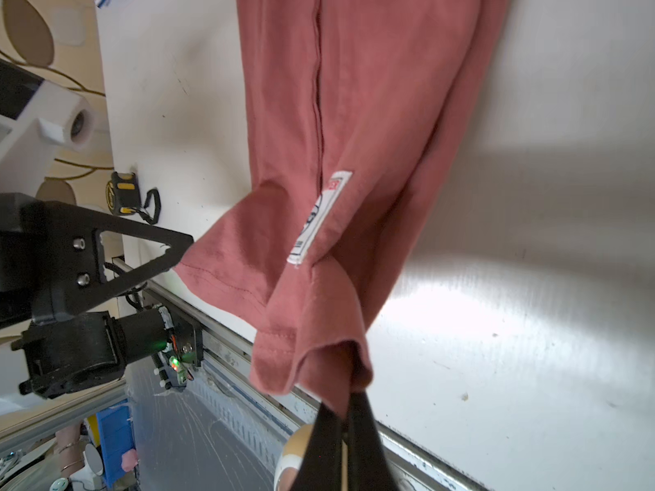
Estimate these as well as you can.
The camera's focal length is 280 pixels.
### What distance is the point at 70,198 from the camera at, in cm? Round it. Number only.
59

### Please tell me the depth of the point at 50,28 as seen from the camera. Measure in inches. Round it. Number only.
21

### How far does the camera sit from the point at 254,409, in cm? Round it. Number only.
32

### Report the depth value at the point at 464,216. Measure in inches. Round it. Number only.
6

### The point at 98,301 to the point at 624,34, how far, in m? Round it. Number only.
0.31

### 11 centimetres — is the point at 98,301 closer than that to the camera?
no

